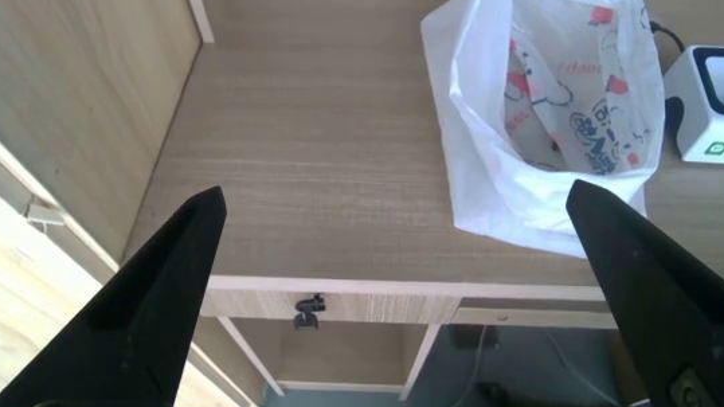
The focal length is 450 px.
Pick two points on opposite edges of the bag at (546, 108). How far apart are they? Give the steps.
Real size ≈ 19.1 cm
Edge pixels: (441, 127), (663, 89)
Size in the image = √((663 - 441)² + (127 - 89)²) = 225 px
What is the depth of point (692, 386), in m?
0.081
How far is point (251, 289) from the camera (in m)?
0.399
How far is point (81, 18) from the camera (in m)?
0.328
